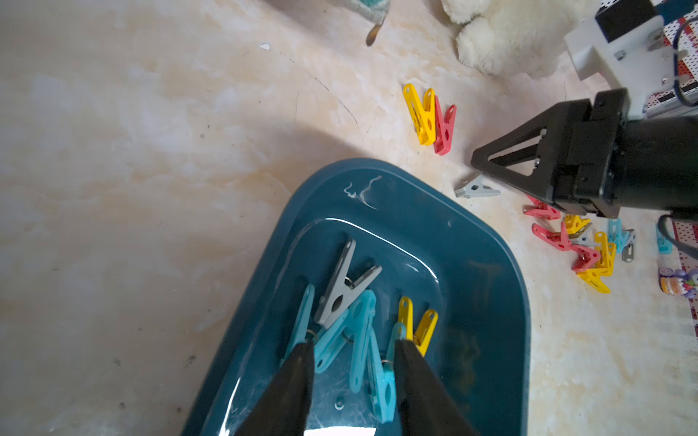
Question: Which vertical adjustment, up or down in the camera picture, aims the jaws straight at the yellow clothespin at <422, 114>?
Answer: up

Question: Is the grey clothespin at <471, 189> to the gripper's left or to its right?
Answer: right

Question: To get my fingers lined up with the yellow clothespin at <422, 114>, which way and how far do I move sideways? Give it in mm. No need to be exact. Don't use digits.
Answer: right sixty-five millimetres

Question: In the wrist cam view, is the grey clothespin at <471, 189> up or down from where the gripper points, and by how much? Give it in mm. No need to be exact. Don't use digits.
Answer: up two millimetres

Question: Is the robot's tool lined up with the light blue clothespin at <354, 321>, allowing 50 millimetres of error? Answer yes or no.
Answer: yes

